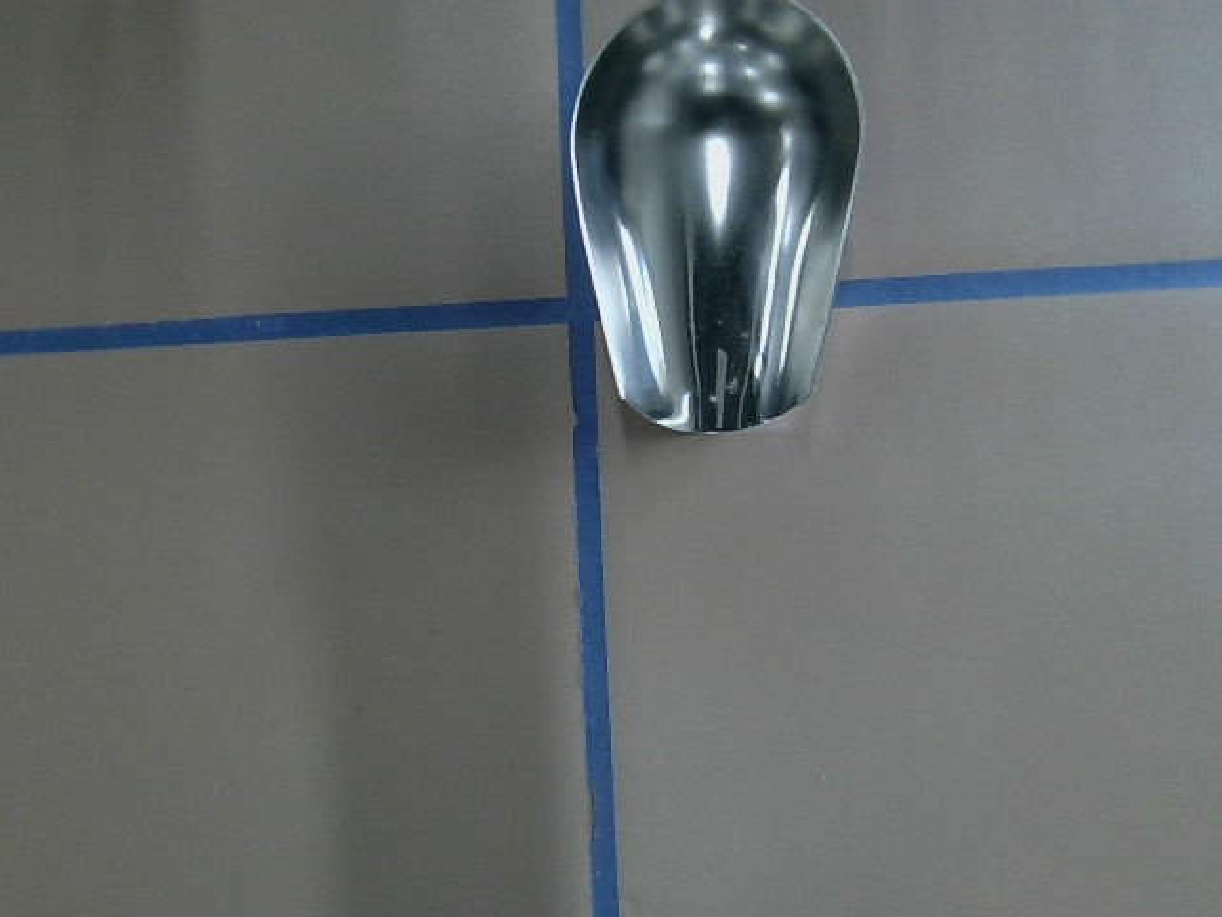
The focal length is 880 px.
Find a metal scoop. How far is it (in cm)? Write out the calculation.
Position in the image: (718, 109)
Endpoints: (581, 215), (848, 215)
Size in pixels = 848 - 581 = 267 px
Actual size ≈ 9.1 cm
Distance = focal length * actual size / size in pixels = 880 * 9.1 / 267 = 30.0 cm
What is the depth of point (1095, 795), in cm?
32.7
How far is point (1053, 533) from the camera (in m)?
0.33
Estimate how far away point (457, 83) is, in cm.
34.2
